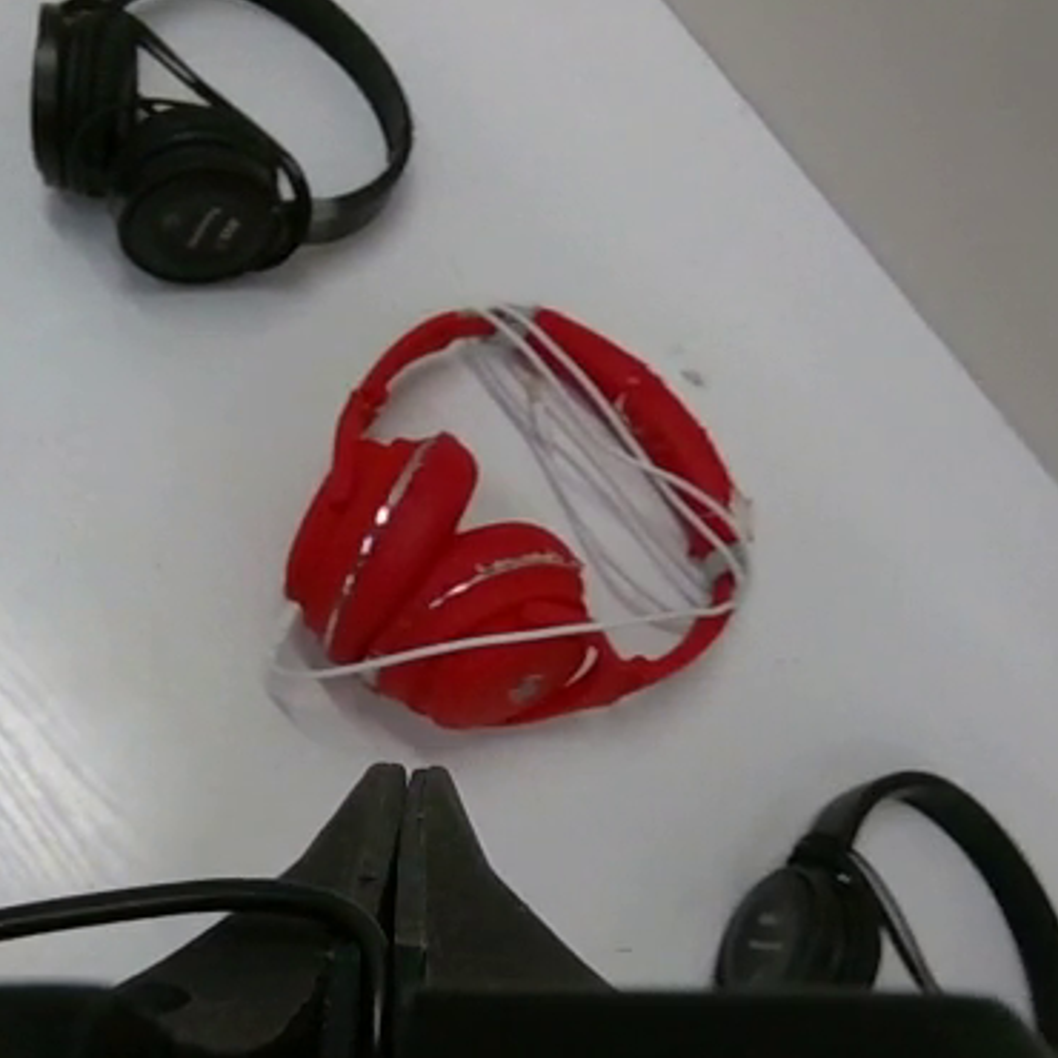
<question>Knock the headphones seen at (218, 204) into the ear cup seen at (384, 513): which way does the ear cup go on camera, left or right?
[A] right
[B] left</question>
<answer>[A] right</answer>
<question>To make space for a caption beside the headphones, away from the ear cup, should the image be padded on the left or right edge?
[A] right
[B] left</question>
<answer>[B] left</answer>
